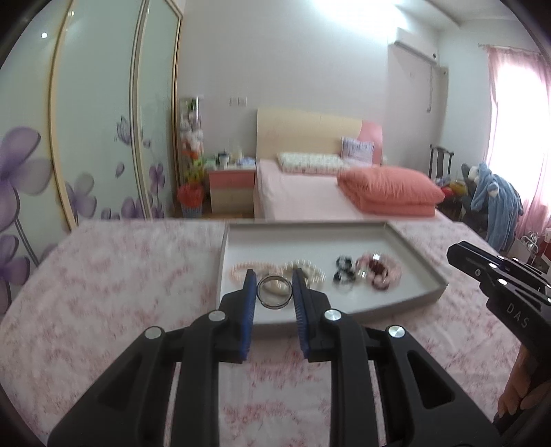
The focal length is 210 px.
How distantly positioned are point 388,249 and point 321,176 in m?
1.540

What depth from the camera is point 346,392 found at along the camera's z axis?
0.042 metres

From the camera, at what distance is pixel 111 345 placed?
6.38 inches

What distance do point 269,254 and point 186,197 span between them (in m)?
1.736

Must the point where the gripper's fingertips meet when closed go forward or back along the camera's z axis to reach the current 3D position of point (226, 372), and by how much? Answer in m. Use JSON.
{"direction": "forward", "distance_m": 0.039}

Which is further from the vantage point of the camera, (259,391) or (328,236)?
(328,236)

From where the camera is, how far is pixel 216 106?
6.225ft

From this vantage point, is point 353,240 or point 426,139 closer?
point 353,240

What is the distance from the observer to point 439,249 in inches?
14.83

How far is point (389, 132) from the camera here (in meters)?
2.222

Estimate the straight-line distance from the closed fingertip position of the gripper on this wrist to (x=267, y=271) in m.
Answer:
0.178

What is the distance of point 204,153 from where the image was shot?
2.108 metres

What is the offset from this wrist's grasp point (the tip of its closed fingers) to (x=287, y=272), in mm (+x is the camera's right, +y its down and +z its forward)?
(18, 33, 163)

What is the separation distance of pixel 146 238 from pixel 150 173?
1.424 metres

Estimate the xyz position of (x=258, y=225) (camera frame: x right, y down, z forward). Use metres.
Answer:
(-0.029, 0.001, 0.374)

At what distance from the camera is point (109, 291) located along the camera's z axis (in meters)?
0.234

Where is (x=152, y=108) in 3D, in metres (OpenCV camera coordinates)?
(-1.009, -0.954, 1.338)

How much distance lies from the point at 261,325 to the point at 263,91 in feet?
7.391

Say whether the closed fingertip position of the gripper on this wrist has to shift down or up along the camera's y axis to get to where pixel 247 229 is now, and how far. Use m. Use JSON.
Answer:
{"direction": "up", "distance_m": 0.026}

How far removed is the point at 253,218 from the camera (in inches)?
78.38

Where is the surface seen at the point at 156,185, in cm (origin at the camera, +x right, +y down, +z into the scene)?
(-102.2, -33.5, 160.1)

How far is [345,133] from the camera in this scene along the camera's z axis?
2117mm

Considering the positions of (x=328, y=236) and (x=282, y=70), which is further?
(x=282, y=70)

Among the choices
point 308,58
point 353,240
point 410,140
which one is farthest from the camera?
point 410,140

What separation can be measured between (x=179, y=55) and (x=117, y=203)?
68.13 inches

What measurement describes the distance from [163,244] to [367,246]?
38.9cm

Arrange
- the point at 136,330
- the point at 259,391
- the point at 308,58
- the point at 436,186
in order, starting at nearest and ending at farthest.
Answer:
the point at 259,391 < the point at 136,330 < the point at 436,186 < the point at 308,58
